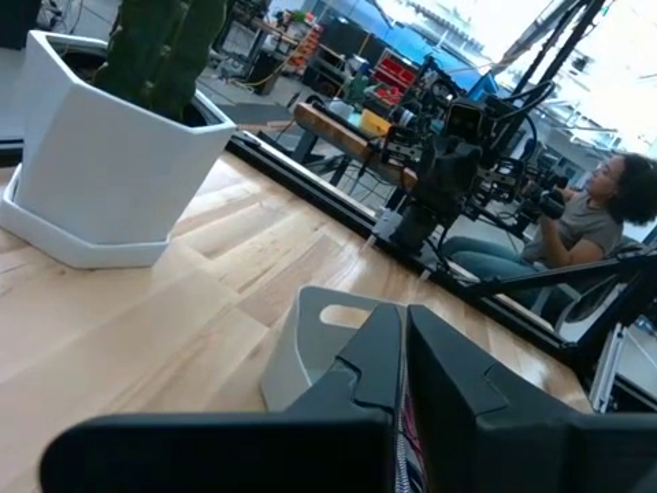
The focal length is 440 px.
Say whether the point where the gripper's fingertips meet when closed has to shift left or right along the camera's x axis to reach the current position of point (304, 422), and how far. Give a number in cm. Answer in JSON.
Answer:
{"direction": "left", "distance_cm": 2.3}

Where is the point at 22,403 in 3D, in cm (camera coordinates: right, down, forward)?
(-16.4, 8.4, 25.3)

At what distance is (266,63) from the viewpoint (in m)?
5.060

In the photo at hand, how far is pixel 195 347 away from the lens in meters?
0.350

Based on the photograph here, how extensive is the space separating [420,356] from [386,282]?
56.5 cm

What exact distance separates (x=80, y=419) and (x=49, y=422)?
0.014m

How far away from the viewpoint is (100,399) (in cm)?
27.6

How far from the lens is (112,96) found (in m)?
0.302

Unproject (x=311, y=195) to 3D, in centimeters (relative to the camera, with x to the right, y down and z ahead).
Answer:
(-2.7, -8.8, 77.3)

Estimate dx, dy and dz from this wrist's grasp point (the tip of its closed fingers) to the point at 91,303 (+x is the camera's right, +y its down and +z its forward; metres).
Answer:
(-0.192, 0.021, 0.229)

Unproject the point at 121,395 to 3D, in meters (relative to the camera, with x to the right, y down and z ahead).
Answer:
(-0.127, 0.092, 0.285)

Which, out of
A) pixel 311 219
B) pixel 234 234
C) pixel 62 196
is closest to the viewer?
pixel 62 196

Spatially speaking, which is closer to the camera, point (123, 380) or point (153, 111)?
point (123, 380)

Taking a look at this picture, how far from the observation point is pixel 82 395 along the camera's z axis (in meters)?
0.272

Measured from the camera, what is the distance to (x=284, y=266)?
1.738 ft

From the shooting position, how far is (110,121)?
30.9 centimetres

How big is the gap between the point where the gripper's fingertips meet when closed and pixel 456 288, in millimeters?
664

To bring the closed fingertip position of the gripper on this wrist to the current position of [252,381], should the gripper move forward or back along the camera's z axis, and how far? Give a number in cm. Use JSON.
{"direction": "forward", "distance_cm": 24.1}

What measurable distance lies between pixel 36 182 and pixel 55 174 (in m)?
0.018

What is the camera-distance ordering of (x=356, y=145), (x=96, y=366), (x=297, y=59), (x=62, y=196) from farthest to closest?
(x=297, y=59) → (x=356, y=145) → (x=62, y=196) → (x=96, y=366)

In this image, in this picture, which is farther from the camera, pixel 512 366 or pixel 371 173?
pixel 371 173

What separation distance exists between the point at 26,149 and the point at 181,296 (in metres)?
0.153

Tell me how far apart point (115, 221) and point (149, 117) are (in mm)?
89

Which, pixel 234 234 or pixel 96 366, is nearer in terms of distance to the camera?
pixel 96 366

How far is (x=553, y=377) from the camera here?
2.142 ft

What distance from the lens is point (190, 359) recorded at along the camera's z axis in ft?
1.104

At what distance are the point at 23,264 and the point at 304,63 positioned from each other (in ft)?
16.435
